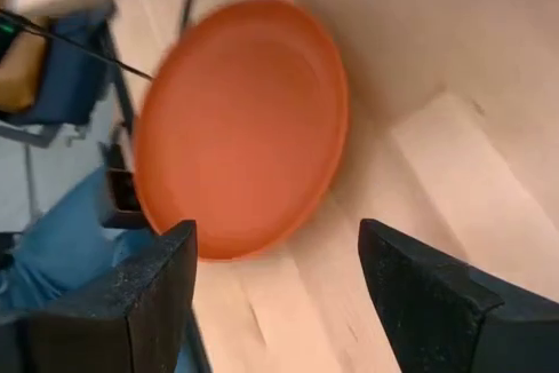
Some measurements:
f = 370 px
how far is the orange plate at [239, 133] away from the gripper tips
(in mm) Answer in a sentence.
From the end effector fingertips to the orange plate at [239, 133] it is 189 mm.
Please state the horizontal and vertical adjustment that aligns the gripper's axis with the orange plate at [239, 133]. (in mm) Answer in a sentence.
The alignment correction needed for the orange plate at [239, 133] in gripper coordinates is 18 mm left and 21 mm down.
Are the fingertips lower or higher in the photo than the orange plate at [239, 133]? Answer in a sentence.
The fingertips are lower in the photo.
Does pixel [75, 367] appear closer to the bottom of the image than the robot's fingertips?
Yes.
